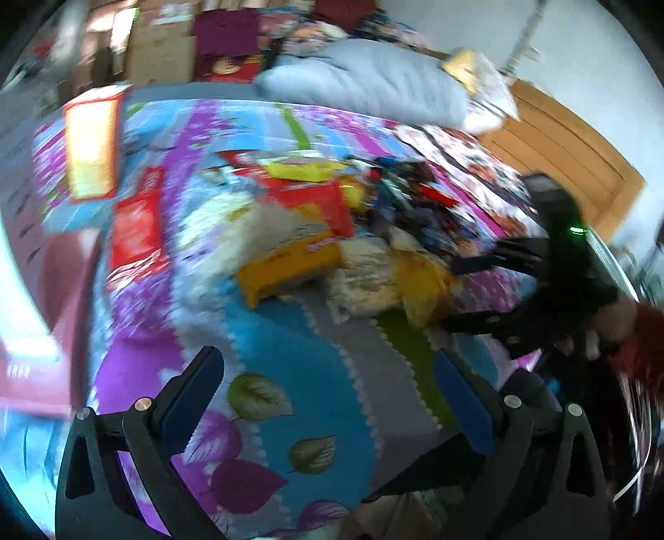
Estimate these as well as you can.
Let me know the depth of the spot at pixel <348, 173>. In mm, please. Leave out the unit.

325

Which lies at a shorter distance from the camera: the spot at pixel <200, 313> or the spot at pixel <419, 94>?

spot at pixel <200, 313>

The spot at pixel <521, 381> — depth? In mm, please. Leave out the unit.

217

